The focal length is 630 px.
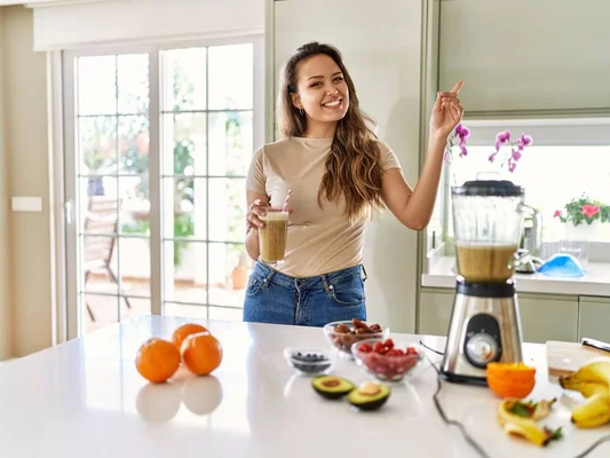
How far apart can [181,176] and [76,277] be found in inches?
38.7

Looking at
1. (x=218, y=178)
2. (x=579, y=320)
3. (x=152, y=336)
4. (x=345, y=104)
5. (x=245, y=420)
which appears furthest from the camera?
(x=218, y=178)

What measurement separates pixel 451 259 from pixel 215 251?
4.48 feet

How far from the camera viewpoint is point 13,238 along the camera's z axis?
4.01 metres

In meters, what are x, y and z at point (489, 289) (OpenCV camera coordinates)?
(0.33, 0.11, 1.14)

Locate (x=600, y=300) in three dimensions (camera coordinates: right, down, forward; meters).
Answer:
(1.10, 0.27, 2.39)

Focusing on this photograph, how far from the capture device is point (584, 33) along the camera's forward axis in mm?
2510

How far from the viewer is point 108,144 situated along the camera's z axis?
12.7 ft

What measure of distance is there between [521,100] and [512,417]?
1885 millimetres

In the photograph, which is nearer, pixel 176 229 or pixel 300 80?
pixel 300 80

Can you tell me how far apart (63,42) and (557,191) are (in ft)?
9.38

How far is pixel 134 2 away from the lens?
11.6ft

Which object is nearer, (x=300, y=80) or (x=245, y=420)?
(x=245, y=420)

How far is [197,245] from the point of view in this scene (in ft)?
12.2

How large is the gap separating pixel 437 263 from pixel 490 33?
1.00 m

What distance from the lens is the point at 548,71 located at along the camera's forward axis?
100 inches

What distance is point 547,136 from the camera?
121 inches

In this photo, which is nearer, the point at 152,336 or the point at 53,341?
the point at 152,336

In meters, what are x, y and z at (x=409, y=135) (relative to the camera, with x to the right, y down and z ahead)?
(0.43, -0.38, 2.61)

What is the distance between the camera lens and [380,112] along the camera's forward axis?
2.65 metres

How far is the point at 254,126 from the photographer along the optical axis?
11.5 feet

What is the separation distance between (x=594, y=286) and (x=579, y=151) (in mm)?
960

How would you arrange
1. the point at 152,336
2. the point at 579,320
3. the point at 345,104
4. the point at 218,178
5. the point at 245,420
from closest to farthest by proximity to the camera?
1. the point at 245,420
2. the point at 152,336
3. the point at 345,104
4. the point at 579,320
5. the point at 218,178
